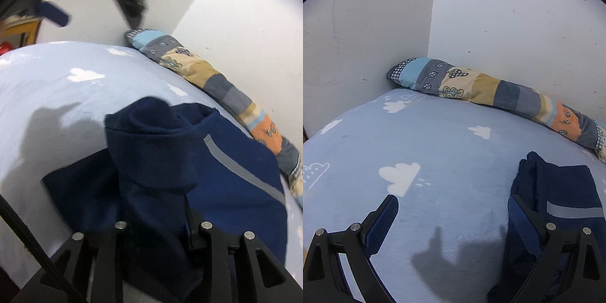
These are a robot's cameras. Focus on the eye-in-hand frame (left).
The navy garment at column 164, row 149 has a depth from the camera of 9 cm.
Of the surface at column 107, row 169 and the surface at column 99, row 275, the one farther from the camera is the surface at column 107, row 169.
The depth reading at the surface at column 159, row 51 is 64 cm.
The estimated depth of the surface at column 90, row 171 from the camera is 13 cm.
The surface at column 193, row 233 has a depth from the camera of 7 cm.
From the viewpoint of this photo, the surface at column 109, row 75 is 33 cm away.
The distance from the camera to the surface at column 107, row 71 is 34 cm.
